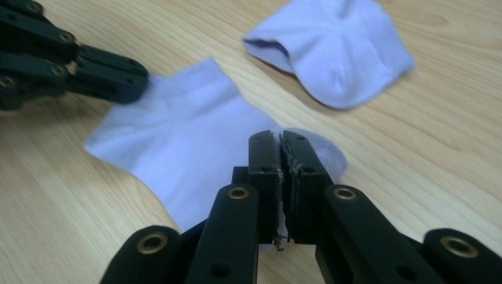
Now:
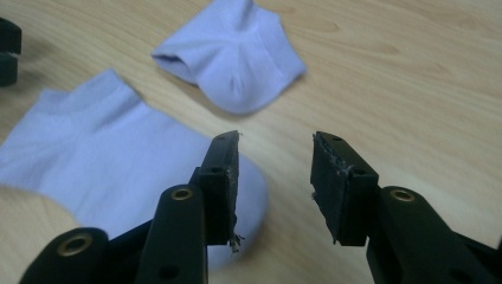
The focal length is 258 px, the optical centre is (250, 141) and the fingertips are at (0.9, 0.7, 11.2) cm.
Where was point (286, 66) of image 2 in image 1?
[392, 61]
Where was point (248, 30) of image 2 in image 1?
[350, 18]
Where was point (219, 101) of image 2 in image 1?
[318, 93]
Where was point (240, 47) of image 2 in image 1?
[344, 37]
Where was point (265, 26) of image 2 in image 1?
[369, 15]
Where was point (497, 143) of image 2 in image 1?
out of view
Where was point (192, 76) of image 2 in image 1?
[290, 64]
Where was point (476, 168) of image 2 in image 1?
out of view
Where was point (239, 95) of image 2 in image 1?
[342, 88]
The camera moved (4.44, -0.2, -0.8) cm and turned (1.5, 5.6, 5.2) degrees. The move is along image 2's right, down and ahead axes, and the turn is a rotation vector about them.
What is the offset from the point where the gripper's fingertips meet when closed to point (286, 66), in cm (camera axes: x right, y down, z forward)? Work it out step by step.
Match in image 1: (392, 61)
Lens distortion: small
Corrected for the turn = (392, 61) rotated by (-1.5, -5.6, -5.2) degrees = (353, 61)
Shift in x = 353 − 286 = 67 px
Pixels from centre = 353 − 250 = 103 px
Depth = (focal length × move right − pixels from centre × move ahead) ÷ shift = (258 × 4.44 − 103 × (-0.8)) ÷ 67 = (1145.52 − (-82.4)) ÷ 67 = 1227.92 ÷ 67 = 18.3 cm
Right of the camera = (x − centre x) × depth ÷ focal length = (286 − 250) × 18.3 ÷ 258 = 2.6 cm
Down from the camera = (y − centre y) × depth ÷ focal length = (66 − 141) × 18.3 ÷ 258 = -5.3 cm
From the fingertips = (right, down, depth) − fingertips = (2.6, -5.3, 18.3) − (0.9, 0.7, 11.2) = (1.7, -6.0, 7.1) cm
Between the fingers? no
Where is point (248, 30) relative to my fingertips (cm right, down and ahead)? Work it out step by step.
Match in image 1: (350, 18)
Lens distortion: small
Corrected for the turn = (350, 18) rotated by (-1.5, -5.6, -5.2) degrees = (310, 23)
Shift in x = 310 − 248 = 62 px
Pixels from centre = 310 − 250 = 60 px
Depth = (focal length × move right − pixels from centre × move ahead) ÷ shift = (258 × 4.44 − 60 × (-0.8)) ÷ 62 = (1145.52 − (-48)) ÷ 62 = 1193.52 ÷ 62 = 19.3 cm
Right of the camera = (x − centre x) × depth ÷ focal length = (248 − 250) × 19.3 ÷ 258 = -0.1 cm
Down from the camera = (y − centre y) × depth ÷ focal length = (30 − 141) × 19.3 ÷ 258 = -8.3 cm
From the fingertips = (right, down, depth) − fingertips = (-0.1, -8.3, 19.3) − (0.9, 0.7, 11.2) = (-1.0, -9.0, 8.1) cm
Between the fingers? no
